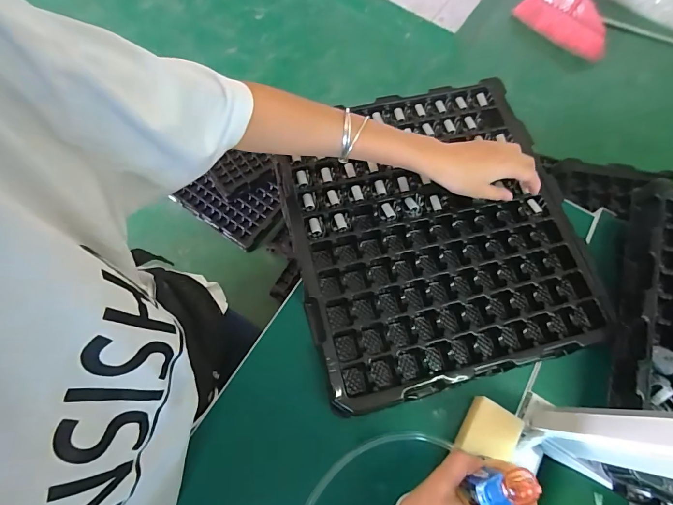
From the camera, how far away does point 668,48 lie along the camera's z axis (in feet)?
6.124

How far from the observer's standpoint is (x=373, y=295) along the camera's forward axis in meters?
0.449

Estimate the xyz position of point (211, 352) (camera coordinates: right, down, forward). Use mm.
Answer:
(-158, 126, 470)

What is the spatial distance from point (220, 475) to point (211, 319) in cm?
18.7

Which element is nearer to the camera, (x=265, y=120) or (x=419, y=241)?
(x=265, y=120)

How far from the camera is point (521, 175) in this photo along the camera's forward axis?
44.3 cm

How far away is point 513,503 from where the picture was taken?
11.90 inches

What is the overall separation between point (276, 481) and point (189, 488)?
0.090 meters

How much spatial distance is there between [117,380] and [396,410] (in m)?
0.288

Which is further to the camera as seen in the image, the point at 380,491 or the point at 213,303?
the point at 213,303

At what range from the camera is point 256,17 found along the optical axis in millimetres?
1709

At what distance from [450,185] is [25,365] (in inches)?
16.09

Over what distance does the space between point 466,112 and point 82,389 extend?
1.822 ft

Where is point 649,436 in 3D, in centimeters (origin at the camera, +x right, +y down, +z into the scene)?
(23.0, 13.5, 27.5)

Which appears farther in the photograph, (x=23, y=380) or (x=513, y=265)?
(x=513, y=265)

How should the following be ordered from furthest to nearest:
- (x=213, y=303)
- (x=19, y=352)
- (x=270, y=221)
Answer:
(x=270, y=221)
(x=213, y=303)
(x=19, y=352)

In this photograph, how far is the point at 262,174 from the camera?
1.339 meters

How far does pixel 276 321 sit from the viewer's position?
45.5 centimetres

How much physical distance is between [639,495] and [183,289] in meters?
0.552

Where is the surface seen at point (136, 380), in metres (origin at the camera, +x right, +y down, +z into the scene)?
(-0.143, 0.091, 0.267)

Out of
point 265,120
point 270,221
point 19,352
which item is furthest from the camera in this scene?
point 270,221

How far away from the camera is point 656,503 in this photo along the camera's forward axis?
1.236 feet

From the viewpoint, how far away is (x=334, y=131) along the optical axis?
0.398 metres
